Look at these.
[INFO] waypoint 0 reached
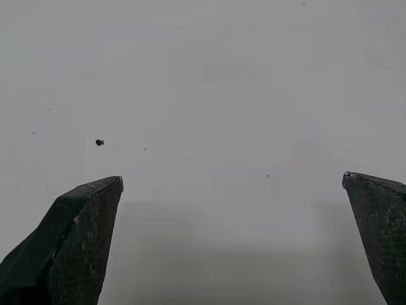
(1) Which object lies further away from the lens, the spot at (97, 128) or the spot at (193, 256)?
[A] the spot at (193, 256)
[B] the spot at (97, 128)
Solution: [B]
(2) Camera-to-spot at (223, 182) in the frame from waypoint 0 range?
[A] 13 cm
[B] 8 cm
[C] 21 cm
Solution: [A]
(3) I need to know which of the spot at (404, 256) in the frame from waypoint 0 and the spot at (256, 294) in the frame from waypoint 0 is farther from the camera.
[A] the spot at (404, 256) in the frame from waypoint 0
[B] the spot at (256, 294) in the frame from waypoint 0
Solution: [B]
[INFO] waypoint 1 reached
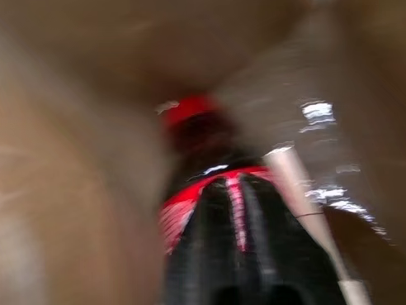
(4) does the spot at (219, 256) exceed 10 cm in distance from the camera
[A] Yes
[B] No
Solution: [B]
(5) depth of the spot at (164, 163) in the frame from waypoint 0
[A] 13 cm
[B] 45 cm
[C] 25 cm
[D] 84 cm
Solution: [A]
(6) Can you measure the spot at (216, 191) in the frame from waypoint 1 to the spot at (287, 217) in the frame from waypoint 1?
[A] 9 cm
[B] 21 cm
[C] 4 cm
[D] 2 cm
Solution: [D]
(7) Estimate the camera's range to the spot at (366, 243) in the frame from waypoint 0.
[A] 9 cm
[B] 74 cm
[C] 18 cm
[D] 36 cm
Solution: [A]
